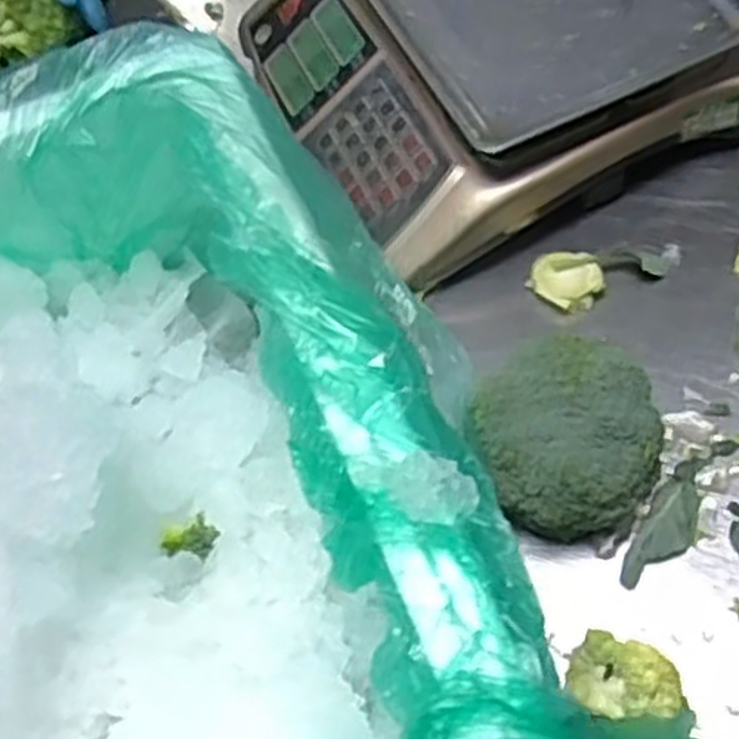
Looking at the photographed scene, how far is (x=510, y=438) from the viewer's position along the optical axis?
1.860 ft

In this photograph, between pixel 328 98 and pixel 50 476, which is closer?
pixel 50 476

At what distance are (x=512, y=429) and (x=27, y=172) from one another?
0.297 m

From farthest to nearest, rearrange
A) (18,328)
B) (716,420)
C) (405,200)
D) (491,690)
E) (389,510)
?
(405,200) → (716,420) → (18,328) → (389,510) → (491,690)

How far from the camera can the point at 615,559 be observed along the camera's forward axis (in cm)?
62.0

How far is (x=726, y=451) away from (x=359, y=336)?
1.132 feet

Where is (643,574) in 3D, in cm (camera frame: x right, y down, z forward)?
(17.6, 13.1, 61.2)

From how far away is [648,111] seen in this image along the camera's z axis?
0.694 metres

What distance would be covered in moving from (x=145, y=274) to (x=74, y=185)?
83 millimetres

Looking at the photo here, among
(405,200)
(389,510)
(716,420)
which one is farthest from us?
(405,200)

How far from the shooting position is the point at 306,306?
1.318ft

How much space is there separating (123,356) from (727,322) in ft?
1.389

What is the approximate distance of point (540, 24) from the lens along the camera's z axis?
0.706m

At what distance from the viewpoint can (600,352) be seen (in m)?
0.572

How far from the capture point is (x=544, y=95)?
2.215 ft

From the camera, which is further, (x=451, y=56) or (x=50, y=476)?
(x=451, y=56)

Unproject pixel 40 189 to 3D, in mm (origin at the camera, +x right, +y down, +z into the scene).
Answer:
(-169, -94, 511)

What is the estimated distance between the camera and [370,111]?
743mm

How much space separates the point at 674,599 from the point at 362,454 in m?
0.318

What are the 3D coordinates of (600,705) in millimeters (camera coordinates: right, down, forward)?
(128, 185, 531)

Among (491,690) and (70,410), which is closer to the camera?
(491,690)

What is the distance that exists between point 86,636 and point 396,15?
508mm

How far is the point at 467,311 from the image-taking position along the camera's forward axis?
0.727 meters
